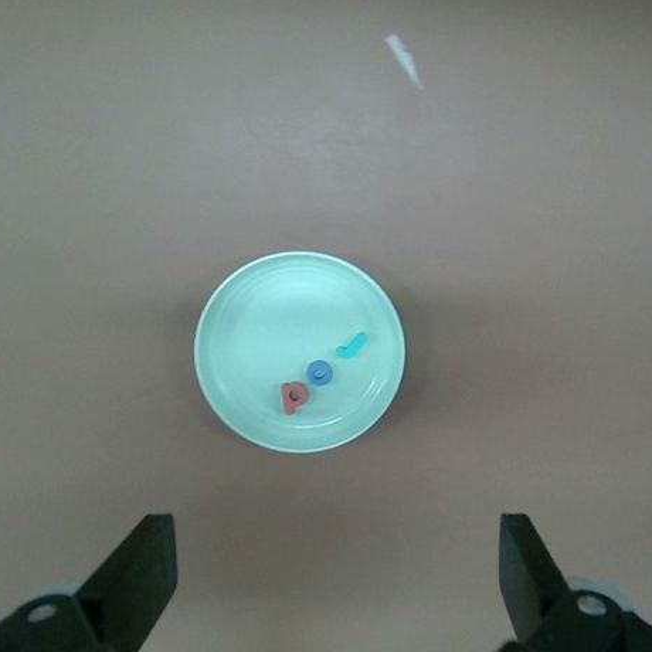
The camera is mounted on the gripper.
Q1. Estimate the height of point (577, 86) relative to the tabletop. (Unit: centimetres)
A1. Approx. 0.0 cm

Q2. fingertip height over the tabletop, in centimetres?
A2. Approx. 38.5 cm

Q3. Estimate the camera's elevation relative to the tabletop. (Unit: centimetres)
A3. Approx. 53.6 cm

